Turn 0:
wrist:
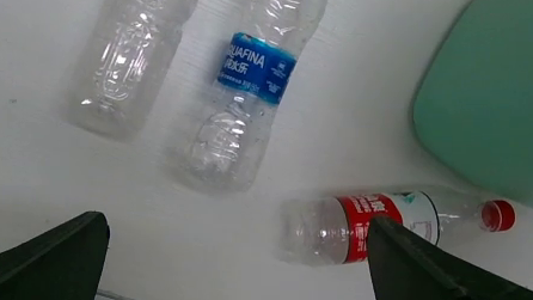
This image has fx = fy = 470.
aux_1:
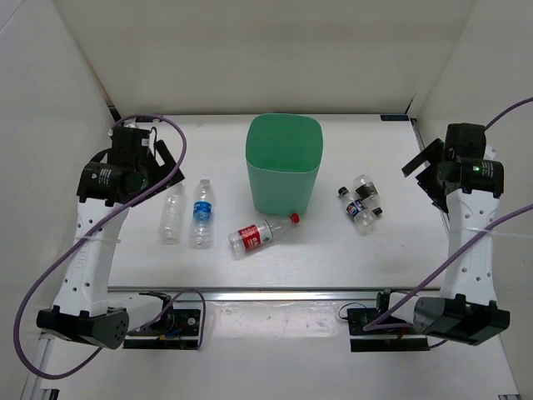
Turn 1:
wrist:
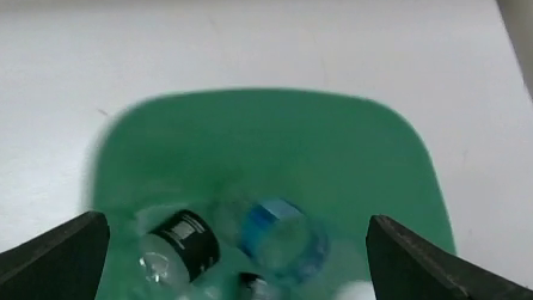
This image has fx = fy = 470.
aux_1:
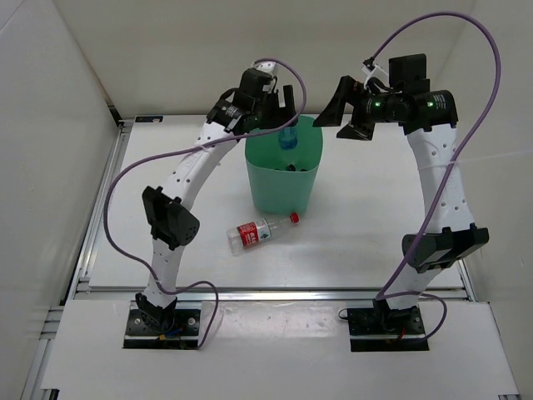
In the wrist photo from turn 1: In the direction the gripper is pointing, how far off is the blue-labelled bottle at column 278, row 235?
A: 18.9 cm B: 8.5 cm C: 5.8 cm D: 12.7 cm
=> D
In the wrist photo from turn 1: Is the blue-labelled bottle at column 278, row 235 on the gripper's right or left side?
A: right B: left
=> A
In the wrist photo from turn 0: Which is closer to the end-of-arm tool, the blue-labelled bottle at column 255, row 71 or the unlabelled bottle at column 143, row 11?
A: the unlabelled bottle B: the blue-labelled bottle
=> B
